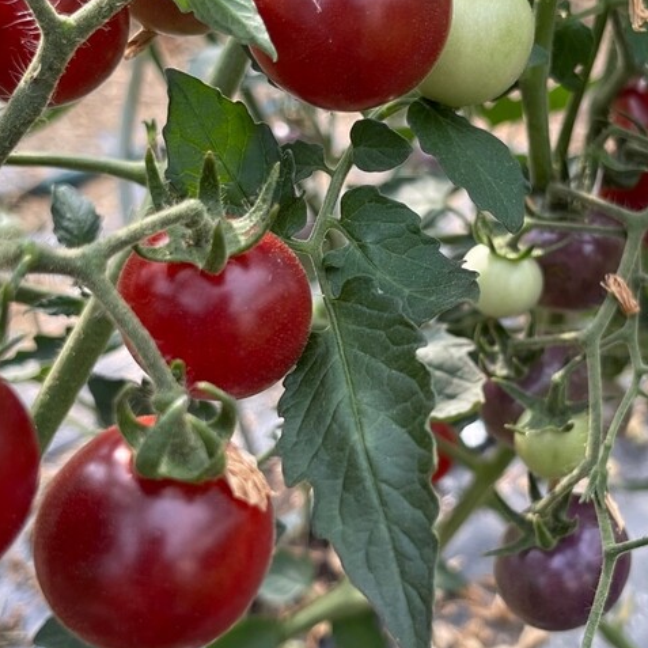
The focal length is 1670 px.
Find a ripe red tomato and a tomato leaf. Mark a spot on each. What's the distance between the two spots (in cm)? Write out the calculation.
Ripe red tomato: at (150, 550), depth ≈ 21.9 cm
Tomato leaf: at (367, 459), depth ≈ 24.3 cm
Offset across the image ≈ 3.1 cm
Depth offset = 24.3 − 21.9 = 2.4 cm
Distance = √(offset across the image² + depth offset²) = √(3.1² + 2.4²) = 3.9 cm
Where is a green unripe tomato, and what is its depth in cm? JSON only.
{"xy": [481, 42], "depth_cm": 26.1}
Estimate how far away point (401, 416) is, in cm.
24.6
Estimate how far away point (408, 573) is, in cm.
23.6
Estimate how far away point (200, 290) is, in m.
0.231
